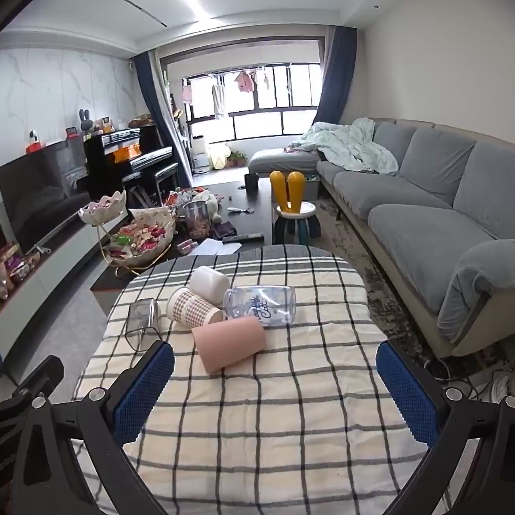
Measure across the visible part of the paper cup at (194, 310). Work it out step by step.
Physical size ≈ 5.9 cm
Edge pixels: (185, 325), (203, 298)
Apparent size = sqrt((203 - 185)^2 + (325 - 298)^2) = 32 px
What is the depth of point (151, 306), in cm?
42.5
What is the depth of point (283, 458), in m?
0.246
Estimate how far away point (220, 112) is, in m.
3.702
